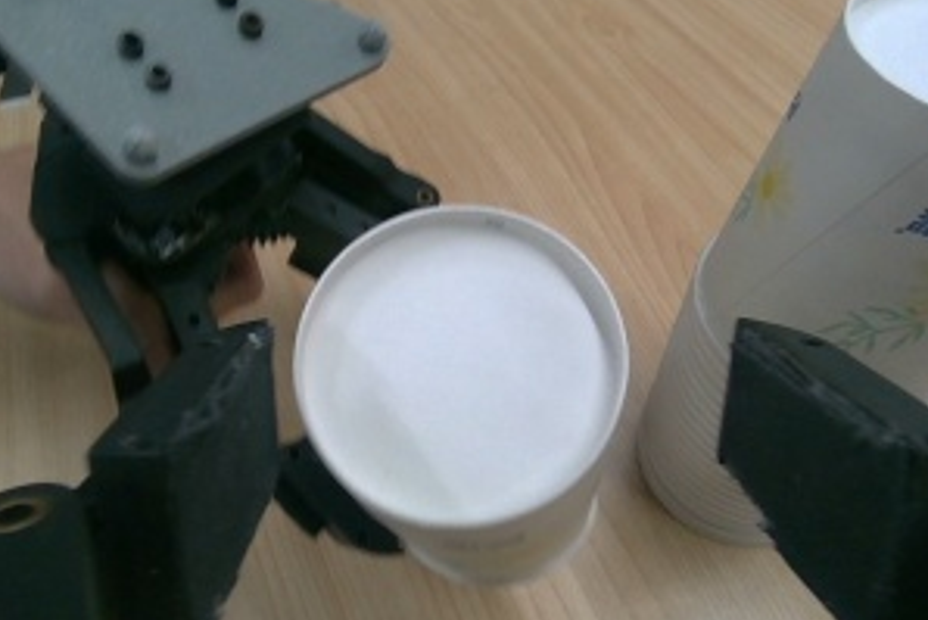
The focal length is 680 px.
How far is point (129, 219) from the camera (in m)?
0.156
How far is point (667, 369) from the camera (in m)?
0.219
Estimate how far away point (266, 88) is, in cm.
12.4
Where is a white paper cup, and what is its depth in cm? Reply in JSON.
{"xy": [462, 353], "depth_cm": 12.3}
